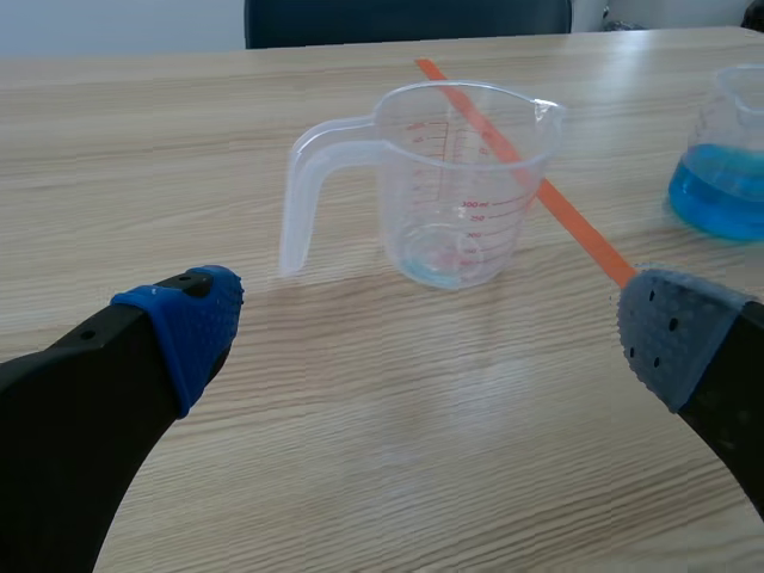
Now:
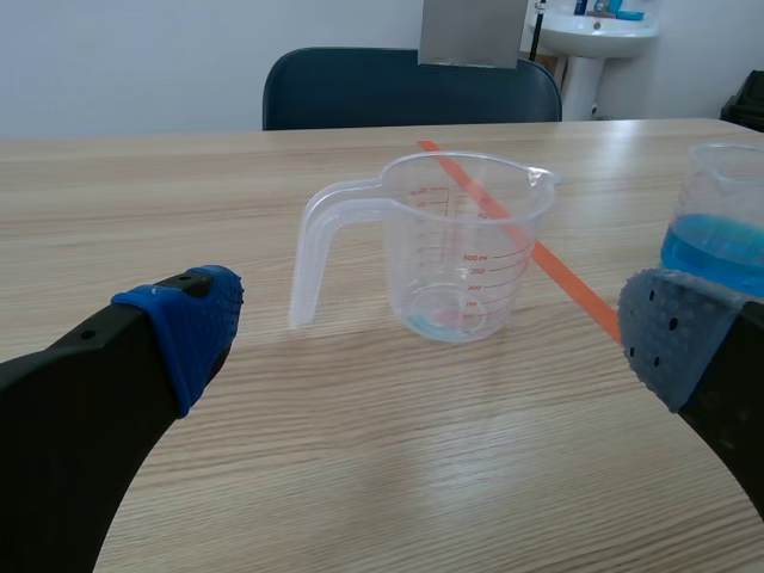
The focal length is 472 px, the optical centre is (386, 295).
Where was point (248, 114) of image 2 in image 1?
[229, 27]
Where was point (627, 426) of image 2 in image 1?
[623, 373]
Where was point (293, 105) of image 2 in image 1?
[277, 19]
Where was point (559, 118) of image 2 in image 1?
[568, 29]
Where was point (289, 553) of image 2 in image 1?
[289, 506]
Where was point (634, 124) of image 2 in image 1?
[649, 35]
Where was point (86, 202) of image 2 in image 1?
[59, 137]
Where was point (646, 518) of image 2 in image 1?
[637, 465]
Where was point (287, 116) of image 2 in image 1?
[272, 30]
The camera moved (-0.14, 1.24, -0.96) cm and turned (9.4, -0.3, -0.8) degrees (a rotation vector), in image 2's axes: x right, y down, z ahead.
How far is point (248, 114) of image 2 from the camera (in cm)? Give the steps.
Match in image 1: (229, 27)
Lens distortion: small
Corrected for the turn = (229, 27) rotated by (-9.4, 0.3, 0.8) degrees = (246, 120)
Shift in y = 120 − 114 = 6 px, too small to triangulate
Depth ≈ 97.8 cm
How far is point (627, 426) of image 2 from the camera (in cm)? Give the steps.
Match in image 1: (623, 373)
Lens distortion: small
Corrected for the turn = (623, 373) rotated by (-9.4, 0.3, 0.8) degrees = (635, 459)
Shift in y = 459 − 426 = 33 px
Pixels from centre = 459 − 295 = 164 px
Depth = (focal length × move down − pixels from centre × move ahead) ÷ shift = (472 × 1.24 − 164 × (-0.96)) ÷ 33 = (585.28 − (-157.44)) ÷ 33 = 742.72 ÷ 33 = 22.5 cm
